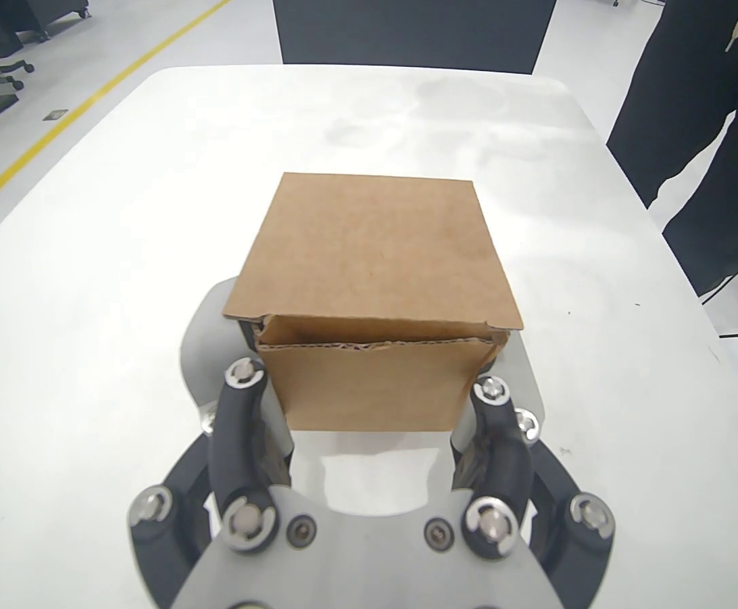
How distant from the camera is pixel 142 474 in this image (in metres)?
0.17

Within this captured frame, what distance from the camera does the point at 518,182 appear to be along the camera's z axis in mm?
304

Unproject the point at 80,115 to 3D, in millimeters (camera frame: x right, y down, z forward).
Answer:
(-1647, -1078, 1723)

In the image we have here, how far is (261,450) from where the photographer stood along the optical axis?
8.0 cm

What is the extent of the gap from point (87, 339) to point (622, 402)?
34.8 cm

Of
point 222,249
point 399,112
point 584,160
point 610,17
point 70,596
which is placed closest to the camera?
point 70,596

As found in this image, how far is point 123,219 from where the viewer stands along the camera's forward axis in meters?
0.28

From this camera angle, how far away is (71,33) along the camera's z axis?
2713 mm

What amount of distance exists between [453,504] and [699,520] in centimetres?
18.7

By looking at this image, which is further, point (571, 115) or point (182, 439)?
point (571, 115)

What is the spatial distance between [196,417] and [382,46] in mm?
1054

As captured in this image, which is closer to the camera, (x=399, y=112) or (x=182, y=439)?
(x=182, y=439)

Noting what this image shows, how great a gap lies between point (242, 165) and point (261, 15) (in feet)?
11.71

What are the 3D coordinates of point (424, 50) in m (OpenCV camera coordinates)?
(0.155, -0.708, 0.875)

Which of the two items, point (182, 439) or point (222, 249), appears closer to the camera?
point (182, 439)

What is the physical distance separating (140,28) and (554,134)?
12.775ft

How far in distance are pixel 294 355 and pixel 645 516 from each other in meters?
0.19

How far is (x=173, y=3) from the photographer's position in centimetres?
309.1

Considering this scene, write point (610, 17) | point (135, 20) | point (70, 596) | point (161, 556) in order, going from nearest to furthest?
point (161, 556) → point (70, 596) → point (135, 20) → point (610, 17)

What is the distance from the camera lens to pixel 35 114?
177.6 centimetres

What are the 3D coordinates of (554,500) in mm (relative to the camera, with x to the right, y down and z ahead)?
(45, 48, 76)

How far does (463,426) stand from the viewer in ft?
0.31

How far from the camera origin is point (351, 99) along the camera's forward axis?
39.4 centimetres
